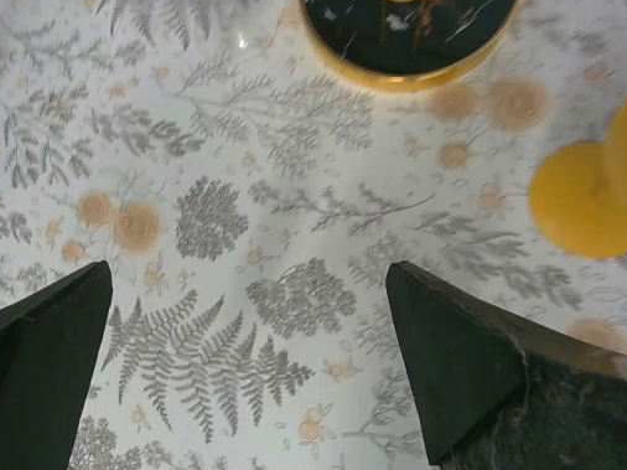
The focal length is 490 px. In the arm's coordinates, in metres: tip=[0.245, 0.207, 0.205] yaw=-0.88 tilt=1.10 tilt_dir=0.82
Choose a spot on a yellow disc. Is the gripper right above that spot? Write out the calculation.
Yellow disc: at (576, 211)
Where the gripper would land: (322, 295)
Gap right in the image ≈ 0.164 m
Gap up in the image ≈ 0.051 m
Image right, in the arm's axes = (cos(yaw), sin(yaw)) = (cos(-0.88), sin(-0.88)) = (0.637, -0.771)
Image up, in the arm's axes = (-sin(yaw), cos(yaw)) = (0.771, 0.637)
Move = gap right · image right + gap up · image up = 0.164 · (0.637, -0.771) + 0.051 · (0.771, 0.637) = (0.144, -0.094) m
New position = tip + move = (0.245, 0.207) + (0.144, -0.094) = (0.389, 0.113) m
Distance to move = √(0.144² + (-0.094)²) = 0.172 m
Lined up (within 0.02 m)? 0.172 ≥ 0.02, so no
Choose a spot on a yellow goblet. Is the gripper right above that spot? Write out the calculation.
Yellow goblet: at (587, 186)
Where the gripper would land: (322, 295)
Gap right in the image ≈ 0.173 m
Gap up in the image ≈ 0.068 m
Image right, in the arm's axes = (cos(yaw), sin(yaw)) = (cos(-0.88), sin(-0.88)) = (0.637, -0.771)
Image up, in the arm's axes = (-sin(yaw), cos(yaw)) = (0.771, 0.637)
Move = gap right · image right + gap up · image up = 0.173 · (0.637, -0.771) + 0.068 · (0.771, 0.637) = (0.163, -0.090) m
New position = tip + move = (0.245, 0.207) + (0.163, -0.090) = (0.408, 0.117) m
Distance to move = √(0.163² + (-0.090)²) = 0.186 m
Lined up (within 0.02 m)? 0.186 ≥ 0.02, so no
